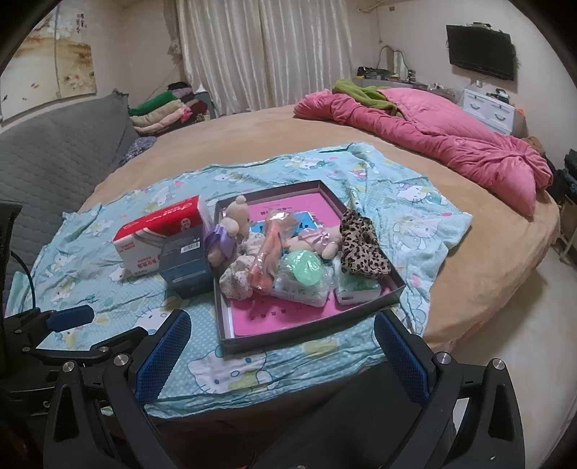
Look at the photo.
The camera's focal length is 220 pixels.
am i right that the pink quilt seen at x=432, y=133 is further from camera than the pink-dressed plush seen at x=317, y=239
yes
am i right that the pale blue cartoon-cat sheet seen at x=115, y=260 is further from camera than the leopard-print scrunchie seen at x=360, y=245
yes
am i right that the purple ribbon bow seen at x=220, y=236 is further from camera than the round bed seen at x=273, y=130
no
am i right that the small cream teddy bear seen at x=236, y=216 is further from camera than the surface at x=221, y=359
yes
